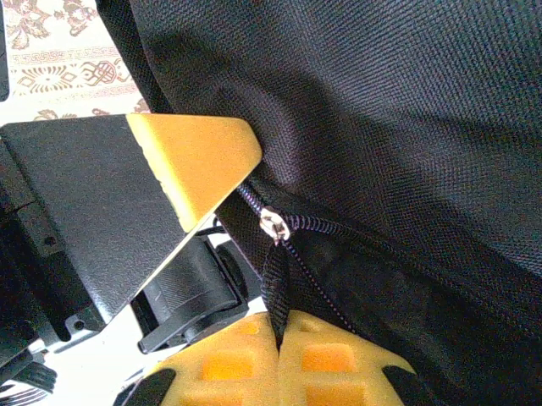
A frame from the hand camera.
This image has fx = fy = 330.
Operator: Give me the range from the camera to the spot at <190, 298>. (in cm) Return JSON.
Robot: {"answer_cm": 25.3}
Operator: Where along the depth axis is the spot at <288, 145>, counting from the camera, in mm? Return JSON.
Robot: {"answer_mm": 116}
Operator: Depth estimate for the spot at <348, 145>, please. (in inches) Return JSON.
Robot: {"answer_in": 4.4}
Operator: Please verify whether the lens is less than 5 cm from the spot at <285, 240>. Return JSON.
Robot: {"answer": false}
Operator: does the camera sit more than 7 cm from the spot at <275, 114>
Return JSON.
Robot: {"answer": true}
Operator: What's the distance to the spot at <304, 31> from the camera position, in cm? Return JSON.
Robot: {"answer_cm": 10.1}
